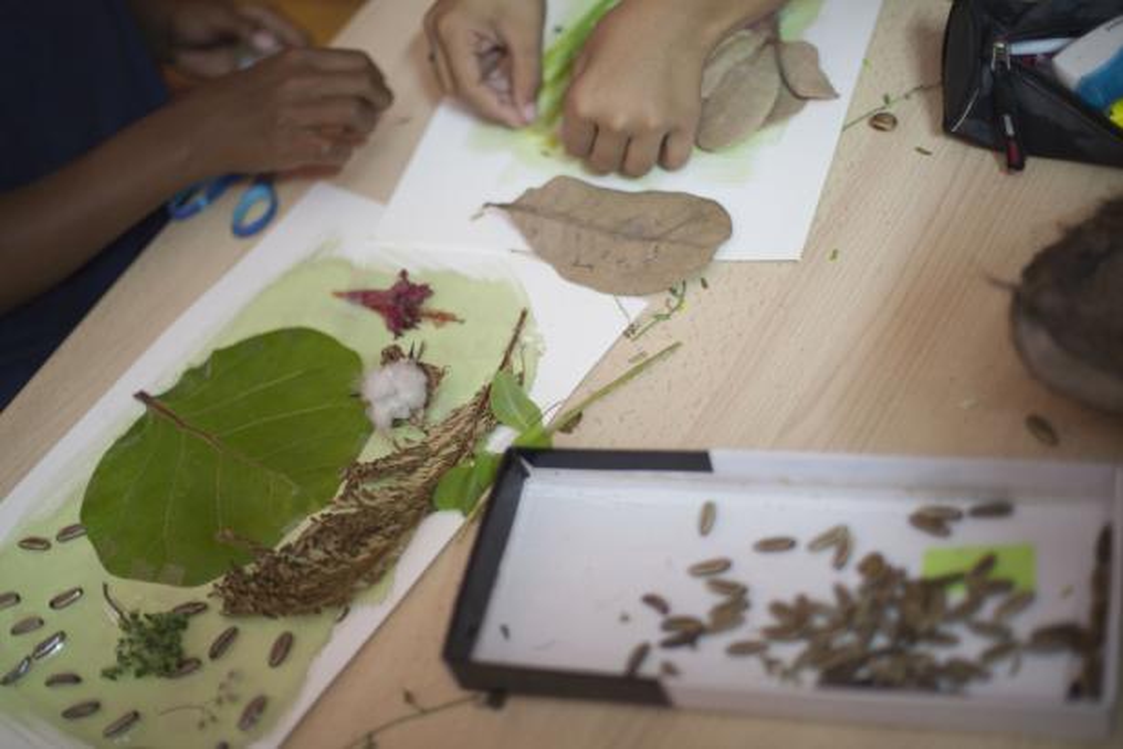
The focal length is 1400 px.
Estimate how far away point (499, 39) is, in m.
0.94
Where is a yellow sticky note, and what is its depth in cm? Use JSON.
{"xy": [968, 556], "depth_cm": 67.8}
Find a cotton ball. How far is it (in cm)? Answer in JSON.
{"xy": [395, 391], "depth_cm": 79.6}
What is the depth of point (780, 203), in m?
0.83
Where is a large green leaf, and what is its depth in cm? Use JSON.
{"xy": [229, 457], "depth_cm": 81.1}
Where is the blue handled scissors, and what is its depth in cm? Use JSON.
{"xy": [243, 210], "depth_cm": 95.0}
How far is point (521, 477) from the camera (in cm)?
74.6
